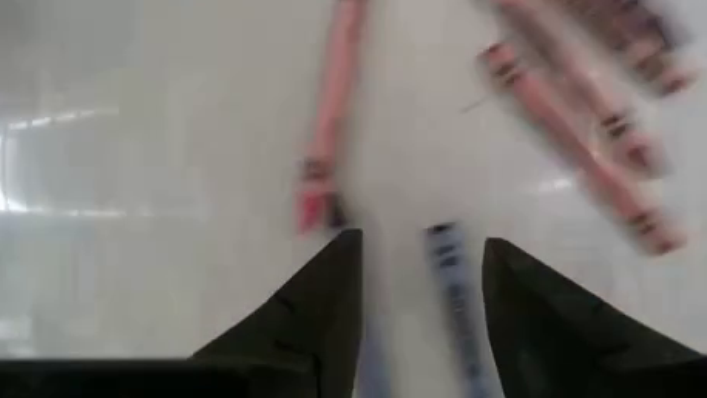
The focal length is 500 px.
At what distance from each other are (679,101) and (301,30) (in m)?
0.123

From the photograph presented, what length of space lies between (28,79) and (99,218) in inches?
2.26

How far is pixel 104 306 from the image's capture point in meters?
0.183

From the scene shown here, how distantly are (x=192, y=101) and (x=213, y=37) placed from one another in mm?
23

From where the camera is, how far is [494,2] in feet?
0.516

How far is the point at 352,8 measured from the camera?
0.164 m

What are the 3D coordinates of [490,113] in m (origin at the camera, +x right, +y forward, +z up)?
(0.044, 0.159, 0.028)

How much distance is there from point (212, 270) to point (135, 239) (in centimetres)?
3.1

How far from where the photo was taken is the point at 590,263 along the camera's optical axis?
15.7 cm

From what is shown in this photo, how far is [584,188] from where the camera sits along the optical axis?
0.155 m

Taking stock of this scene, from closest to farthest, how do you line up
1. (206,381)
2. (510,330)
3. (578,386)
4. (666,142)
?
(206,381)
(578,386)
(510,330)
(666,142)

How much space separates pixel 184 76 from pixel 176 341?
0.094 metres

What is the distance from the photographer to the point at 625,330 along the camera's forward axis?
0.213ft

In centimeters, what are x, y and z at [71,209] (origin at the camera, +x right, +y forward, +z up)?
(-10.2, 18.3, -0.3)

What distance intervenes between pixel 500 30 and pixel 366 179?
6.5 cm

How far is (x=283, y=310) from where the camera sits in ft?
0.233

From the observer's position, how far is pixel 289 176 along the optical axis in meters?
0.171

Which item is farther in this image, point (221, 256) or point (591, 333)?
point (221, 256)

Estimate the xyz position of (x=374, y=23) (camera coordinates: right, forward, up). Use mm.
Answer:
(7, 164, 58)

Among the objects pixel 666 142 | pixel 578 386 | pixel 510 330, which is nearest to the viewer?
pixel 578 386

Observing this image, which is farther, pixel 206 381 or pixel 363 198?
pixel 363 198

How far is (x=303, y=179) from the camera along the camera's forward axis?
170 mm

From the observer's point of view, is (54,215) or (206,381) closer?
(206,381)
